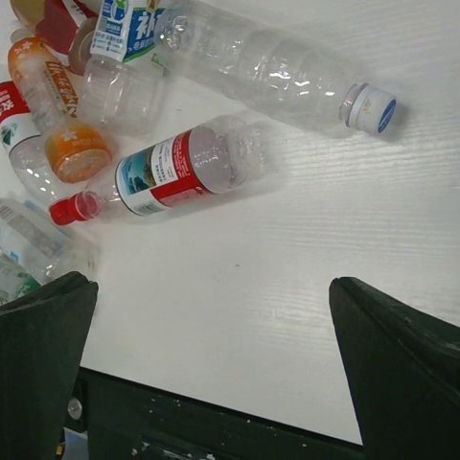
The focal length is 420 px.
In 3D, how far are the fingertips from the bottle at (246, 59)? Roughly is fine.

27 cm

